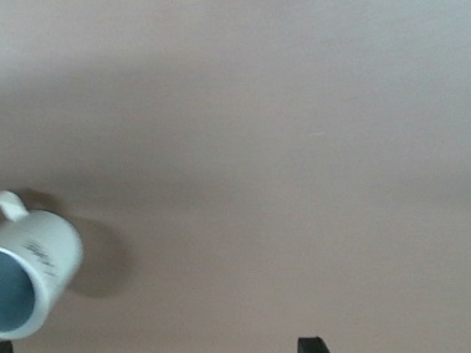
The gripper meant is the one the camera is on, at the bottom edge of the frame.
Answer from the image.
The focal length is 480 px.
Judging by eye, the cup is 43 cm from the camera.
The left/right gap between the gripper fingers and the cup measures 15 cm to the left.
